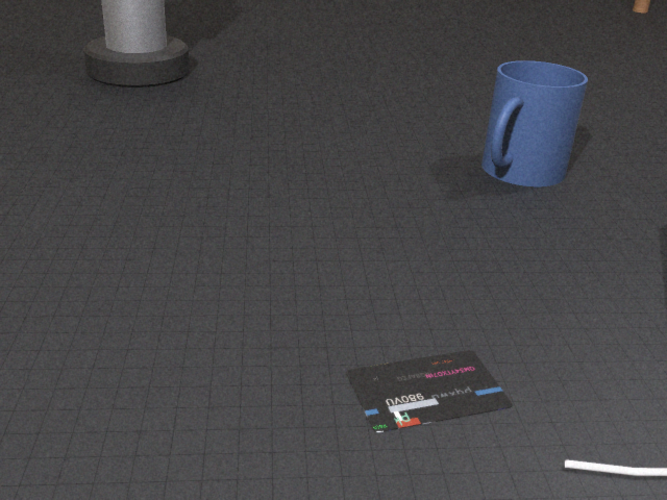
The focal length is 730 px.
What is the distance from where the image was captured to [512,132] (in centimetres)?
67.1

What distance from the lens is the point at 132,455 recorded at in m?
0.376

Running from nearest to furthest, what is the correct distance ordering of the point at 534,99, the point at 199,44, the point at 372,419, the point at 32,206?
1. the point at 372,419
2. the point at 32,206
3. the point at 534,99
4. the point at 199,44

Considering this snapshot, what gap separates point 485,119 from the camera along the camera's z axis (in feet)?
2.763

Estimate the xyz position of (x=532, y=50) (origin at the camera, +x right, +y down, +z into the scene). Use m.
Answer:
(0.306, -0.307, 1.120)

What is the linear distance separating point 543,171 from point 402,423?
1.181 feet

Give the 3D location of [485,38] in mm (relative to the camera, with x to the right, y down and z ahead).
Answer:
(244, -342, 1173)

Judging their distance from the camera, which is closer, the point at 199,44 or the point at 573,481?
the point at 573,481

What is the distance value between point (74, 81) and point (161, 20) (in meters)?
0.129

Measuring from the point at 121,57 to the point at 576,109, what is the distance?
1.707ft

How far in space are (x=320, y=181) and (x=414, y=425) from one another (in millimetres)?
318

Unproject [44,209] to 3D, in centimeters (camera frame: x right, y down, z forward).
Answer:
(-23.8, -3.3, 60.0)

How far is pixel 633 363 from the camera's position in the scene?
464mm

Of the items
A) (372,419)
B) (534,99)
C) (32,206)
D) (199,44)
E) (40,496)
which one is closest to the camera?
(40,496)

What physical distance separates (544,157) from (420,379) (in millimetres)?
320

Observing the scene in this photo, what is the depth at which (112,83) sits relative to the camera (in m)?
0.873

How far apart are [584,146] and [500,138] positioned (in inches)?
7.44

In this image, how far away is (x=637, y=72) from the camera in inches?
41.13

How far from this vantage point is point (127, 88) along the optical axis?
87.3cm

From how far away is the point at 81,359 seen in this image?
0.439m

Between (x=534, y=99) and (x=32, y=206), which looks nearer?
(x=32, y=206)

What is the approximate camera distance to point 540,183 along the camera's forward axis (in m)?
0.687
